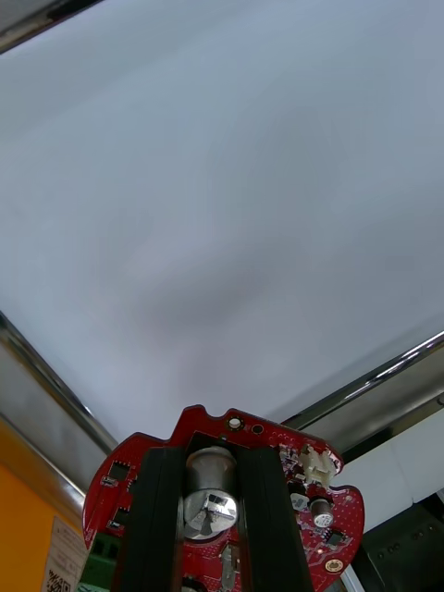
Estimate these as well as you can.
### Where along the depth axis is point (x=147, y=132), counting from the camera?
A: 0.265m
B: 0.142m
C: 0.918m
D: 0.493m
B

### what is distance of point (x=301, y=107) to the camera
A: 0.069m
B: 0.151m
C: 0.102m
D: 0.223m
B

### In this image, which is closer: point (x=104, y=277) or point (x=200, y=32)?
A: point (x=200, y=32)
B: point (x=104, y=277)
A

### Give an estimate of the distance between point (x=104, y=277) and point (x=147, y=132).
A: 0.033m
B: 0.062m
B

